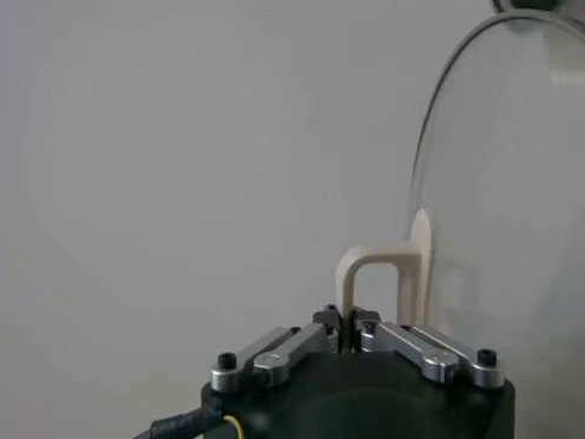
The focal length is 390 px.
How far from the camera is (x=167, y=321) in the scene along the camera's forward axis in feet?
2.403

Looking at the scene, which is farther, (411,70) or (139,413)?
(139,413)

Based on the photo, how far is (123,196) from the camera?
698mm

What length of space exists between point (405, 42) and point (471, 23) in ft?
0.291

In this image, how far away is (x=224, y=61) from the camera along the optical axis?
59.9 centimetres

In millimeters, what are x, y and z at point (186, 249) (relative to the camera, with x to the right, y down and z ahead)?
(-182, 53, 695)

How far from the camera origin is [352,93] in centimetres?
56.7

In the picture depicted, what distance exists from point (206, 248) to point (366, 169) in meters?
0.304

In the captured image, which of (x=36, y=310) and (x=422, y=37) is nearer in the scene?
(x=422, y=37)

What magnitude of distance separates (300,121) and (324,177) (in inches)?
3.62

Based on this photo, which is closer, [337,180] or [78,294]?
[337,180]

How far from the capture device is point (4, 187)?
0.747 metres

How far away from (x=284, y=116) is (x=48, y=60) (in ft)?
1.305

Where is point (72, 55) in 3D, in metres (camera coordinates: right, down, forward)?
(-0.349, -0.260, 0.650)

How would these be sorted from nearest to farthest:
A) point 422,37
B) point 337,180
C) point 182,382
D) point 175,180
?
point 422,37 < point 337,180 < point 175,180 < point 182,382

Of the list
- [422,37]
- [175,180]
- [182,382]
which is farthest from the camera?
[182,382]

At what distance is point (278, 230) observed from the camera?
0.650 meters

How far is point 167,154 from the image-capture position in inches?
26.00

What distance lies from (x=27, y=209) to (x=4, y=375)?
1.166 ft

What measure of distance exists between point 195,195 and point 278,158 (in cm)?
15.6

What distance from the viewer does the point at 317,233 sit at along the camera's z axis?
0.635 meters

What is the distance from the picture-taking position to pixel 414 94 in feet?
1.797

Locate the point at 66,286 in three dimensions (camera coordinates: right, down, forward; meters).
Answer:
(-0.426, 0.127, 0.770)
